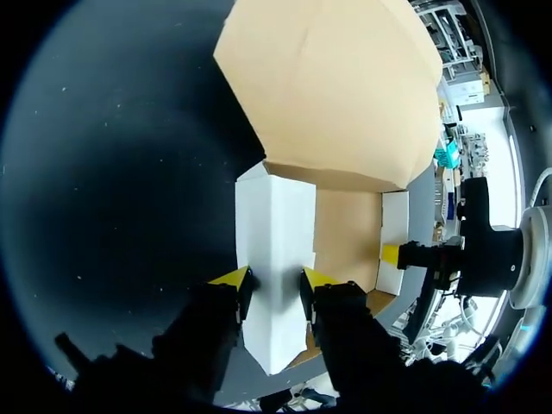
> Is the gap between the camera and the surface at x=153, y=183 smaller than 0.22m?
Yes
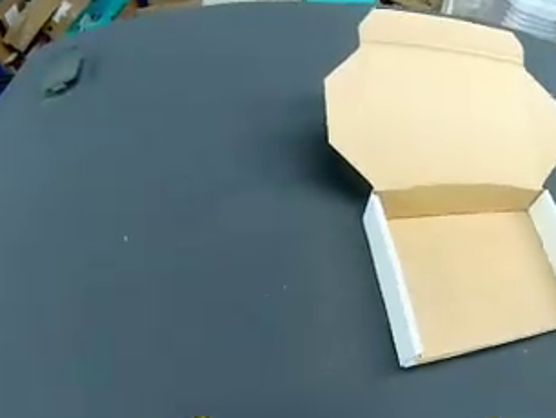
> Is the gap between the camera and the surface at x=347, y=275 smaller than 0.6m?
Yes
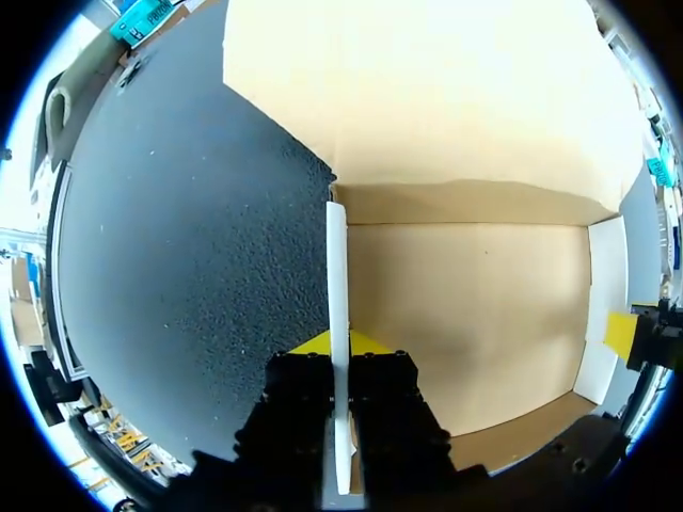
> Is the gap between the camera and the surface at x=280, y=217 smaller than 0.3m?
Yes
